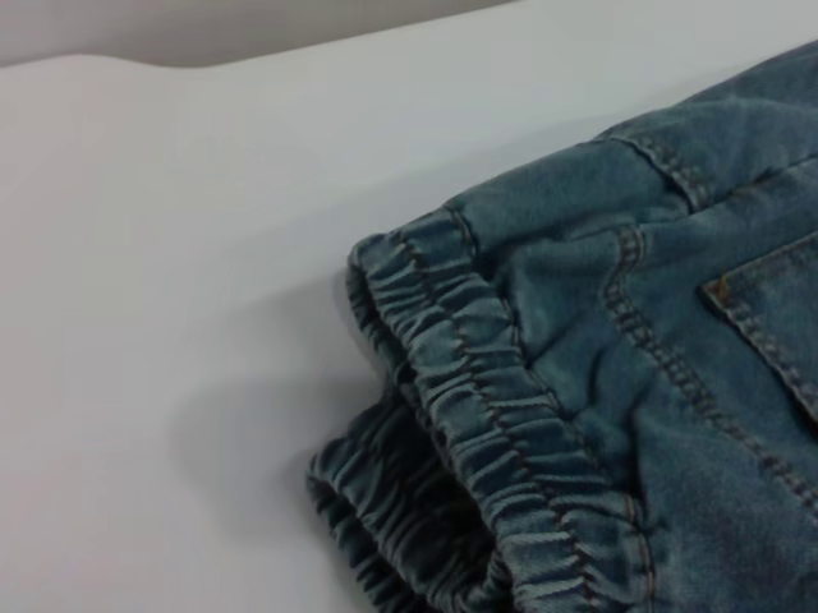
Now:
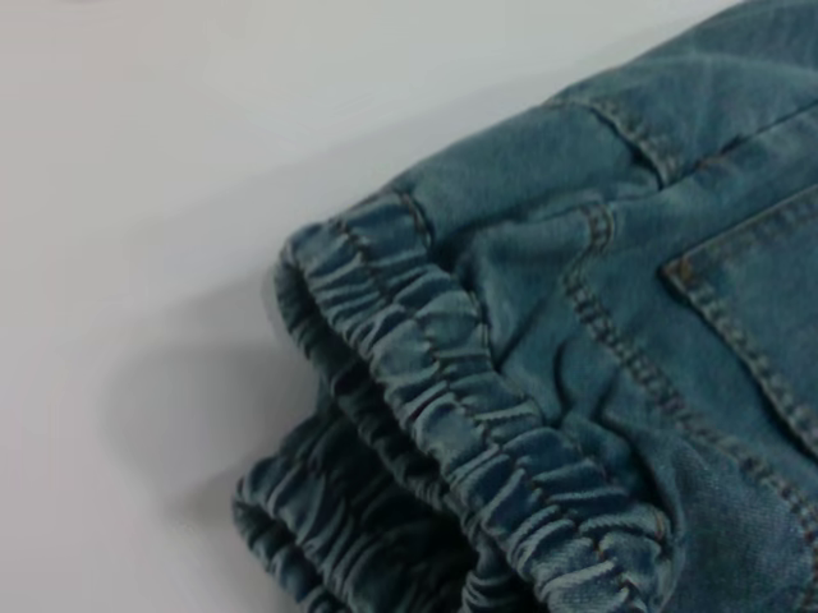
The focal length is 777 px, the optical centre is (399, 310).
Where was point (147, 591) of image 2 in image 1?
[235, 555]
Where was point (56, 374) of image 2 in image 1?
[157, 363]
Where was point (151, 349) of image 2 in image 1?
[239, 343]
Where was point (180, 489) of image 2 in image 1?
[264, 466]
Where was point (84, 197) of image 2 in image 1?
[181, 209]
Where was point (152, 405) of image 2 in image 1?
[240, 392]
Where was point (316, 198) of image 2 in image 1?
[385, 210]
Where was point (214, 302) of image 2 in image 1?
[293, 302]
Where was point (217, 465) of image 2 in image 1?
[297, 446]
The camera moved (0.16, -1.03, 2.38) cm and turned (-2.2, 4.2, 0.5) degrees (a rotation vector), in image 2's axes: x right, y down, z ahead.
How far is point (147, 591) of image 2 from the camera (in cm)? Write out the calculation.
Same point in image 1: (235, 555)
Lens distortion: small
With the camera's turn undone = (235, 555) rotated by (2.2, -4.2, -0.5) degrees = (179, 528)
Parallax in y = 528 - 591 = -63 px
Pixels from centre = 528 - 310 = 218 px
Depth = (focal length * move down - pixels from centre * move ahead) / parallax = (777 * (-1.03) - 218 * 2.38) / (-63) = (-800.31 - 518.84) / (-63) = -1319.15 / (-63) = 20.9 cm
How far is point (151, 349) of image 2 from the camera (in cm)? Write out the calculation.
Same point in image 1: (239, 343)
Lens distortion: small
With the camera's turn undone = (239, 343) rotated by (2.2, -4.2, -0.5) degrees = (179, 315)
Parallax in y = 315 - 349 = -34 px
Pixels from centre = 315 - 310 = 5 px
Depth = (focal length * move down - pixels from centre * move ahead) / parallax = (777 * (-1.03) - 5 * 2.38) / (-34) = (-800.31 - 11.9) / (-34) = -812.21 / (-34) = 23.9 cm
